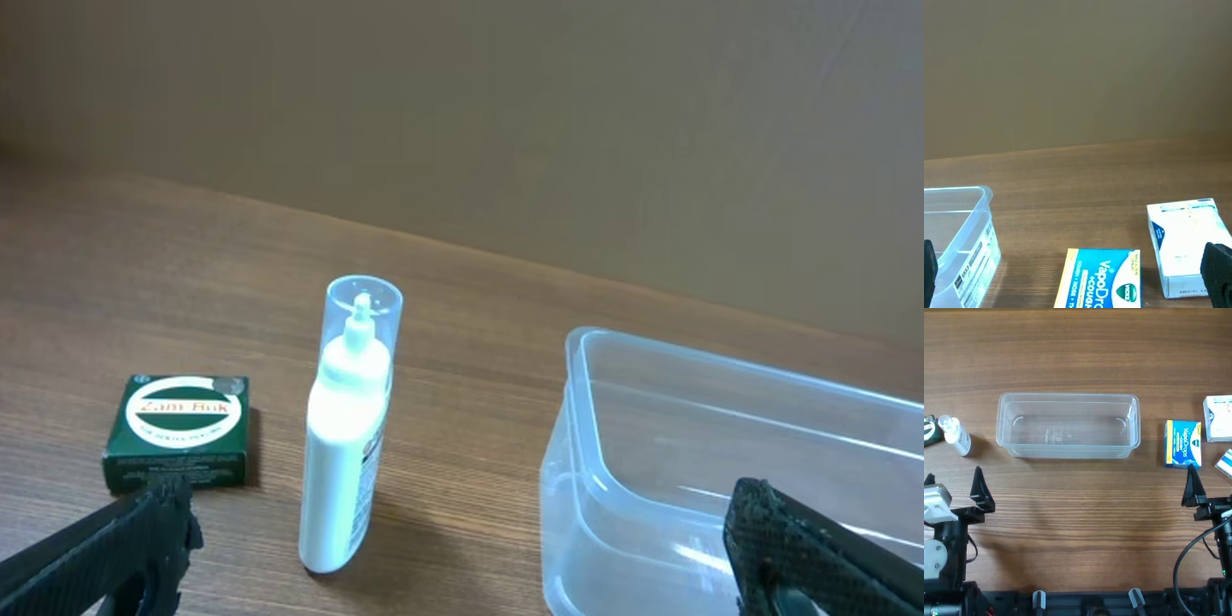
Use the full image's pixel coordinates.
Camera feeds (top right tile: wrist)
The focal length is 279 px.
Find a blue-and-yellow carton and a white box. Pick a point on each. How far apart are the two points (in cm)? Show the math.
Blue-and-yellow carton: pixel (1099, 280), depth: about 26.9 cm
White box: pixel (1187, 248), depth: about 27.3 cm
Difference in the image plane: about 9.2 cm
Depth difference = 27.3 - 26.9 = 0.4 cm
Total distance = sqrt(difference in the image plane^2 + depth difference^2) = sqrt(9.2^2 + 0.4^2) = 9.2 cm
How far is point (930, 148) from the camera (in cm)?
66.9
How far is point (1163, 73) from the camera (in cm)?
55.1
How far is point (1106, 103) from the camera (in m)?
0.586
